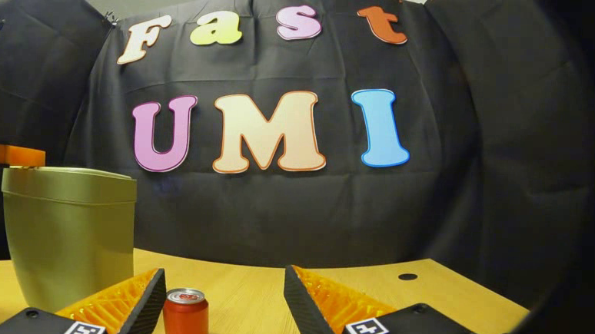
Which is the more distant of the green garbage bin at column 70, row 234 and point column 156, row 19?
point column 156, row 19
Need depth of the red pop can at column 185, row 330 from the camera.
0.238 m
Point column 350, row 140 is how far from the camera?
0.813 m
